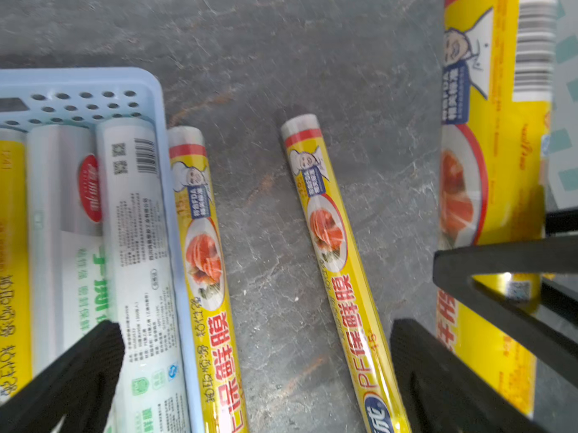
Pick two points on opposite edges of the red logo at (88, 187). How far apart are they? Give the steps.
Physical span ≈ 4.7 cm
Opposite edges: (86, 156), (91, 220)
Apparent span = √((91 - 86)² + (220 - 156)²) = 64 px
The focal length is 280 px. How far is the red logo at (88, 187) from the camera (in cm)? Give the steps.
Depth = focal length · physical span / apparent span = 280 · 4.7 / 64 = 20.6 cm
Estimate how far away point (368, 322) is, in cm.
24.8
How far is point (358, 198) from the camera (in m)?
0.32
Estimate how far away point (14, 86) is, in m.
0.18
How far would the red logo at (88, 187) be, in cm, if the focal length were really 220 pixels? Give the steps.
Depth = focal length · physical span / apparent span = 220 · 4.7 / 64 = 16.2 cm
